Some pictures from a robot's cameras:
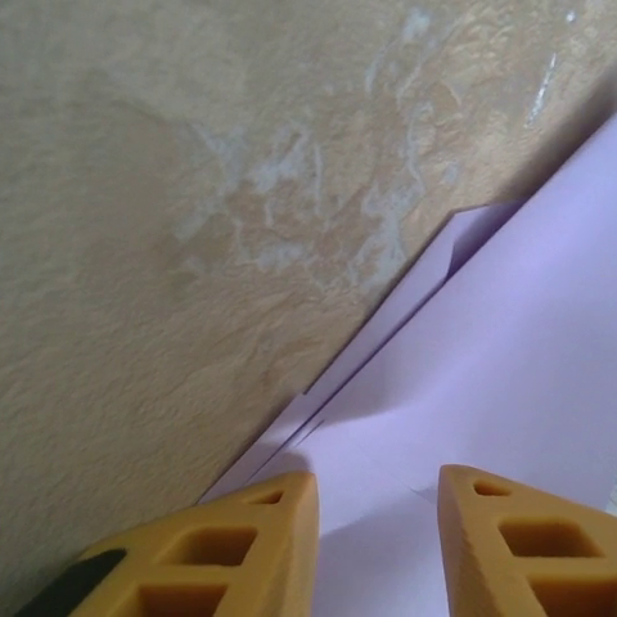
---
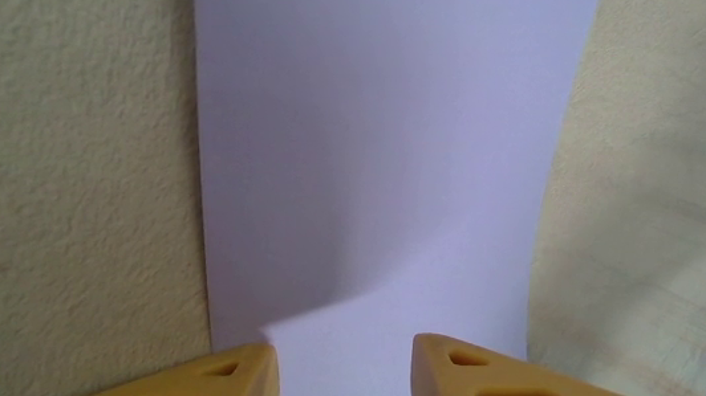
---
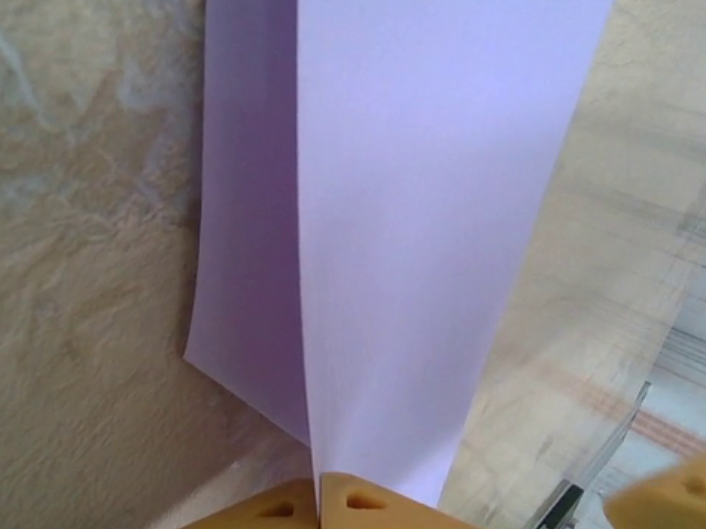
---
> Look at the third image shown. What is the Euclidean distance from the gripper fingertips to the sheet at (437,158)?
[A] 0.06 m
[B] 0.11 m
[A]
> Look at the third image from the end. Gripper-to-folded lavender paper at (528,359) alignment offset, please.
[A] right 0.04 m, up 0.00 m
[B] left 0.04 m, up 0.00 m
[A]
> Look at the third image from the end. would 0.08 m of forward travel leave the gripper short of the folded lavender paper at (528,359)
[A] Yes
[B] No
[B]
